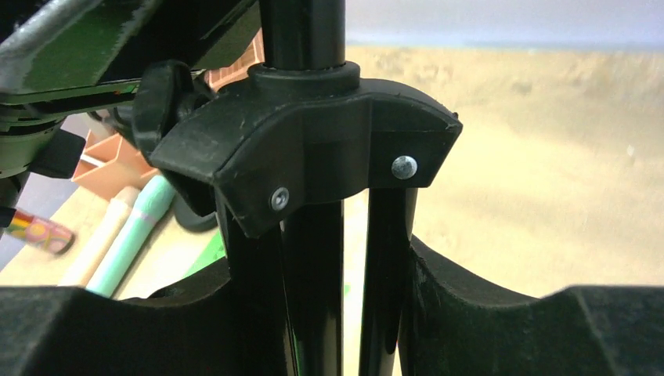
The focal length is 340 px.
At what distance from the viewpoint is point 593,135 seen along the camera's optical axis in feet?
1.137

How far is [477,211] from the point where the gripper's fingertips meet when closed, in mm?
244

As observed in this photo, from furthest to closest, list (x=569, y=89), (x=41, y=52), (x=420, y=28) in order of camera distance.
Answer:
(x=420, y=28)
(x=569, y=89)
(x=41, y=52)

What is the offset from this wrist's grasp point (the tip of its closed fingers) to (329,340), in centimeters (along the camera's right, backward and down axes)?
(-0.1, 4.9, 2.8)

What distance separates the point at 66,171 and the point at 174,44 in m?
0.127

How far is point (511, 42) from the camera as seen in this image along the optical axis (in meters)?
0.479

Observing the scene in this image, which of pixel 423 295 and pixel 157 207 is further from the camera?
pixel 157 207

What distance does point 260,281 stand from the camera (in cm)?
8.3

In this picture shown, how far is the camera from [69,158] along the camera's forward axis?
0.178 metres

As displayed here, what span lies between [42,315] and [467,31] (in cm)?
57.5

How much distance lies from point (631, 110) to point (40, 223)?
2.624 ft

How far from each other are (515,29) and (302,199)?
0.516 m

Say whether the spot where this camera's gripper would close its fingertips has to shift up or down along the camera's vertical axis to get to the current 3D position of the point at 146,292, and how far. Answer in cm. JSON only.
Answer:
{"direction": "down", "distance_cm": 11.6}

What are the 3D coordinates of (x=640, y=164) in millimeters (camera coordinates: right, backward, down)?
(282, -314, -27)

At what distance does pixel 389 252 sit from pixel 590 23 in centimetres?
48.7

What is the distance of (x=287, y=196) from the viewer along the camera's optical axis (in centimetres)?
7.2

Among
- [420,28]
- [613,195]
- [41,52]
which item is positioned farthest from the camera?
[420,28]

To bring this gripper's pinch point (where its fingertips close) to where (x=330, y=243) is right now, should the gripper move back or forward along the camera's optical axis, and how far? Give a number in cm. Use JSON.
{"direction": "back", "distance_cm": 6.2}

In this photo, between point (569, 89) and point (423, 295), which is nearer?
point (423, 295)

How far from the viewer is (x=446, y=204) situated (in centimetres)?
36.2

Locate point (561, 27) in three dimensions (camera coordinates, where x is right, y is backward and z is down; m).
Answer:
(0.287, -0.431, -0.214)

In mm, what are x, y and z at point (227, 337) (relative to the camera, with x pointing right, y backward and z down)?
(-23, -71, 30)

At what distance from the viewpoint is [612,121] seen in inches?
13.70

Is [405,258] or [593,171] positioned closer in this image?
[405,258]

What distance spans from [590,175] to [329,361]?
13.34 inches

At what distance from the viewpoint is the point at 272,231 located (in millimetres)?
80

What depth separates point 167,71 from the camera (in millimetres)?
78
